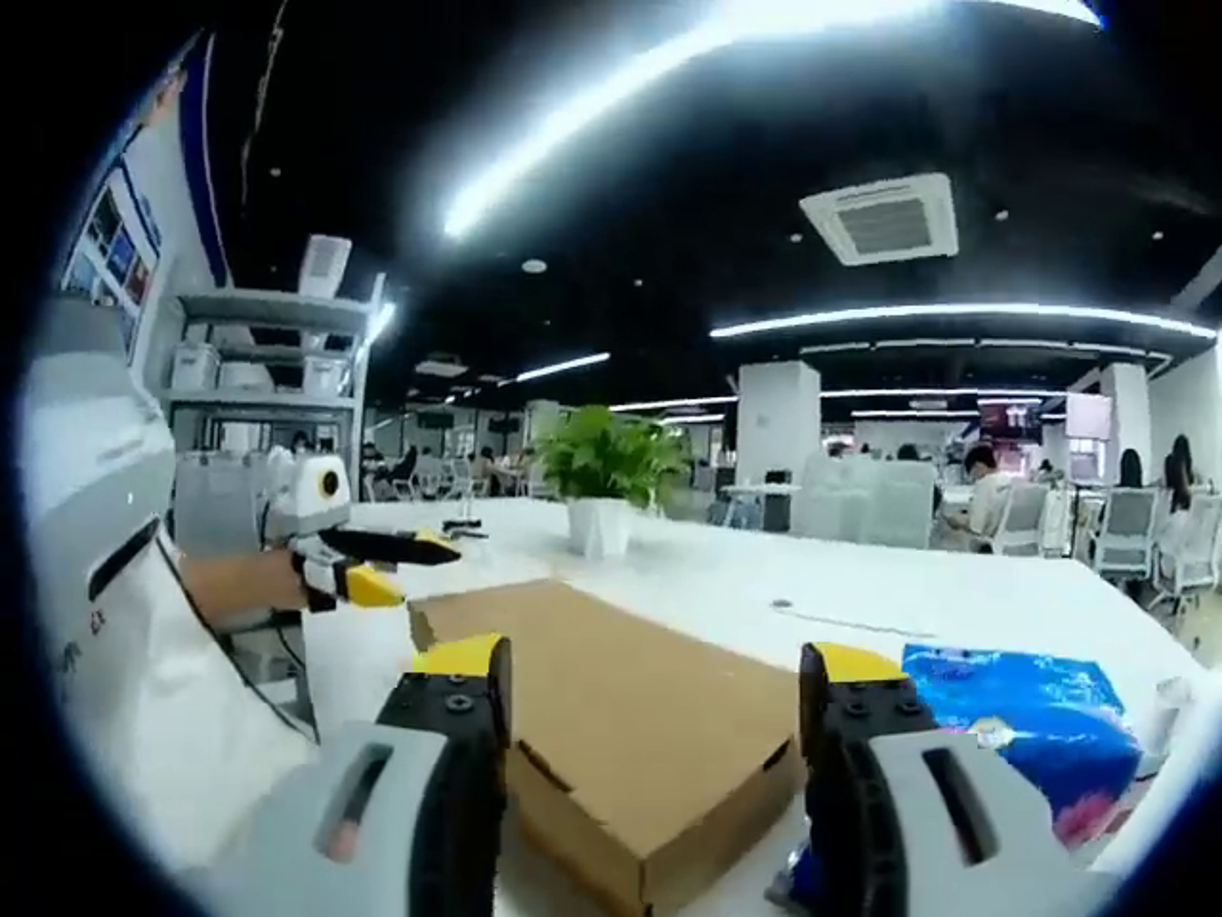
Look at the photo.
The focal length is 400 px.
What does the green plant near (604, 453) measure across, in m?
0.180 meters
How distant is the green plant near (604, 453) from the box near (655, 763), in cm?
73.8 centimeters
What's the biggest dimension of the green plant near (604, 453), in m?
0.344 meters
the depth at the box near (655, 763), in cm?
12.9 centimeters
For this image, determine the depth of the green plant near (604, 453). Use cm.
84.7 centimeters
